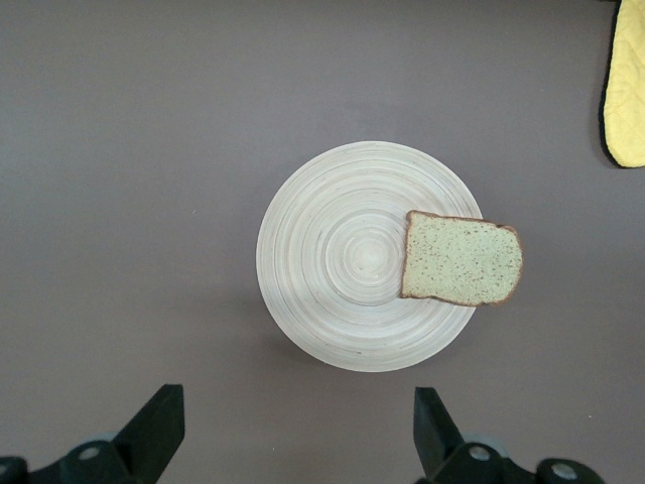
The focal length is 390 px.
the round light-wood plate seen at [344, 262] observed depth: 531 mm
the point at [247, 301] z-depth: 547 mm
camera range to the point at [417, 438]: 143 mm
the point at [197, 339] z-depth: 551 mm
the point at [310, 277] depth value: 528 mm
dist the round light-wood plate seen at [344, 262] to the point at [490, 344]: 236 mm
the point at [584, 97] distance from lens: 512 mm
